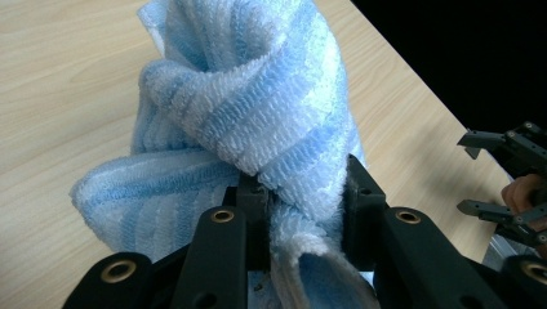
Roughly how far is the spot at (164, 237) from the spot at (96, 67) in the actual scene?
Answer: 23.3cm
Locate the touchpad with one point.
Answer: I don't see any touchpad in this image.
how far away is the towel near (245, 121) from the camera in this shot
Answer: 7.9cm
